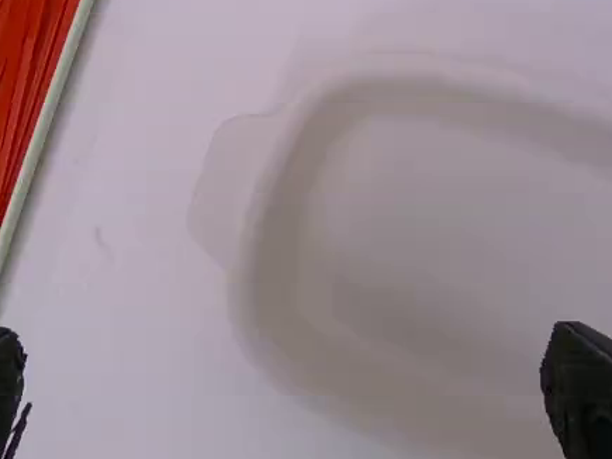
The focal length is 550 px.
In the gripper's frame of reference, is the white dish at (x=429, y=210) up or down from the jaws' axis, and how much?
Down 2.2 inches.
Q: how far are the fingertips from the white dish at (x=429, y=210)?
~6.4 inches.
